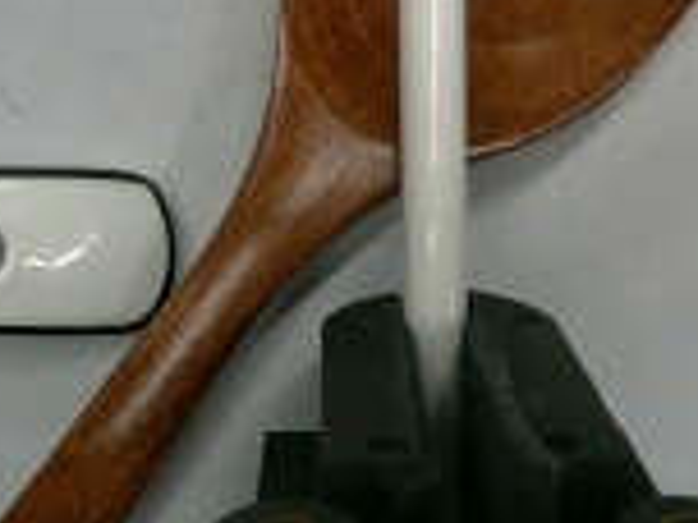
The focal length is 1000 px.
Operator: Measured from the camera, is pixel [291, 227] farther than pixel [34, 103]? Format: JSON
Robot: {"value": false}
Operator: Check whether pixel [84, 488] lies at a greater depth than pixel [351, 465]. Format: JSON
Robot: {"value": true}
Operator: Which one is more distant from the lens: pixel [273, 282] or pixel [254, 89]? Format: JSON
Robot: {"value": "pixel [254, 89]"}
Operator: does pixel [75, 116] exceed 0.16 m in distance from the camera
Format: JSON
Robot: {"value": false}
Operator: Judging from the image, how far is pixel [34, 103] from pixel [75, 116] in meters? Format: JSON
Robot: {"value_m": 0.005}
